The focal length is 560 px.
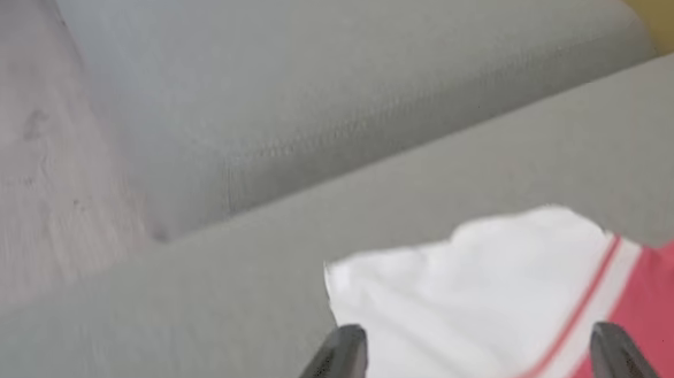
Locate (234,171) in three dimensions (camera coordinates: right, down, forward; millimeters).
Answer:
(-82, -12, 509)

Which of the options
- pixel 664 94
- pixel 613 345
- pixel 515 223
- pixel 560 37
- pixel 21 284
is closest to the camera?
pixel 613 345

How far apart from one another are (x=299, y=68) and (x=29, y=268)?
662mm

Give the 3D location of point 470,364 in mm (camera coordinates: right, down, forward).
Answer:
(52, 70, 214)

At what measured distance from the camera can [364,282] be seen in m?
0.271

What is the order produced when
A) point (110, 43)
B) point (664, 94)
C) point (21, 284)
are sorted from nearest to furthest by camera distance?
point (664, 94) → point (110, 43) → point (21, 284)

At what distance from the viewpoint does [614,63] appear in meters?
0.611

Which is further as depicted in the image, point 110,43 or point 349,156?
point 110,43

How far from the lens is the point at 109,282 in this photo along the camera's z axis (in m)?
0.334

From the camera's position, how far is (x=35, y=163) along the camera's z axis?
126.7 centimetres

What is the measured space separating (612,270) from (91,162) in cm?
116.4

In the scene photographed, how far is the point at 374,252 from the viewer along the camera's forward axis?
0.303 metres

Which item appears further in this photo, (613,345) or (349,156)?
(349,156)

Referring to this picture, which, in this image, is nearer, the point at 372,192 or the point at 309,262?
the point at 309,262

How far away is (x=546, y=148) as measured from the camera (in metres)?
0.357

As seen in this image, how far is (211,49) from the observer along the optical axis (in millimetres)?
632

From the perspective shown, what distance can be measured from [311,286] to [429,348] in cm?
8.2

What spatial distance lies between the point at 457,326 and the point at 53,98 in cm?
146.5

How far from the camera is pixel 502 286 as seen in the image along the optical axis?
24.5cm

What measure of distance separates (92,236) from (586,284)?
3.129 feet

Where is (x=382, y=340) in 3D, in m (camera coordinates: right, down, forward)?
(0.018, 0.064, 0.236)

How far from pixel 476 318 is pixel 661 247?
0.324 feet

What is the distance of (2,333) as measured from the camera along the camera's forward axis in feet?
1.044
